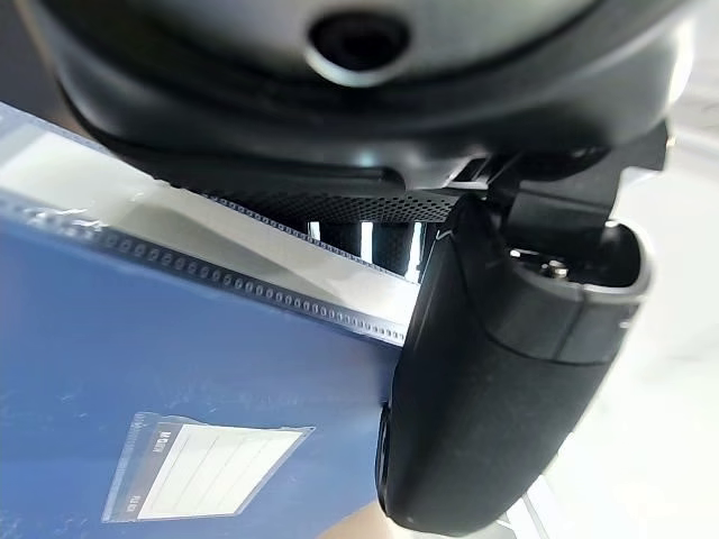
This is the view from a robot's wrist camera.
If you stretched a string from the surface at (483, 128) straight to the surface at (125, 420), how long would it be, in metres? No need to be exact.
0.12 metres.
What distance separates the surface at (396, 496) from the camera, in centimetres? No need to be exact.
8 centimetres.
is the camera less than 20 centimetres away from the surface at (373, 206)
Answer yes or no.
Yes.
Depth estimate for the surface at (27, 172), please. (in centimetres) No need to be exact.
6 centimetres.
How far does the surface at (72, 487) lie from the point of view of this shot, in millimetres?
116 millimetres.
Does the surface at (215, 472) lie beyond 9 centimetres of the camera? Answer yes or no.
Yes.
